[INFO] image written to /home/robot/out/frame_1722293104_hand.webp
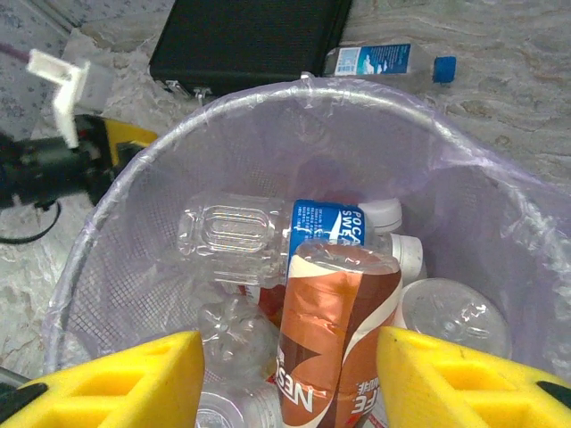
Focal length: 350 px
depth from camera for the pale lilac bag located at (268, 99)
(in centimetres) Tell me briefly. Roughly 19.0 centimetres from the viewpoint.
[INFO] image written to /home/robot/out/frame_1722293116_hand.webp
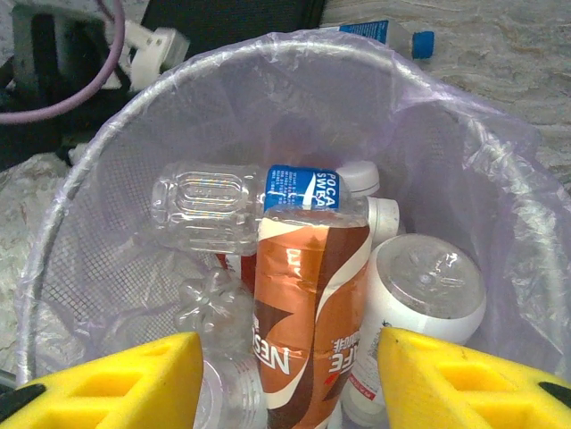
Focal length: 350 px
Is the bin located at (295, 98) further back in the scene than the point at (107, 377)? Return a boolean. true
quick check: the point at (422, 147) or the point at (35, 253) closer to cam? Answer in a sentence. The point at (422, 147) sits closer.
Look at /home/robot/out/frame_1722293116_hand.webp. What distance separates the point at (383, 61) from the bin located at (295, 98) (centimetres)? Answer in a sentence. I'd say 6.0 centimetres.
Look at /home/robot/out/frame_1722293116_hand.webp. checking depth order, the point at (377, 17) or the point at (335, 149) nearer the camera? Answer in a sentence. It looks like the point at (335, 149) is nearer.
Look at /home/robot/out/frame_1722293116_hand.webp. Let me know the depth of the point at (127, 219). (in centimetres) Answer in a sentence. It's roughly 24.7 centimetres from the lens.
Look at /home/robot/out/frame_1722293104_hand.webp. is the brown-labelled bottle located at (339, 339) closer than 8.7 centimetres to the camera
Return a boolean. false
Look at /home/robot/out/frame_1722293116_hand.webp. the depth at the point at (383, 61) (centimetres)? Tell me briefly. Depth: 15.5 centimetres.
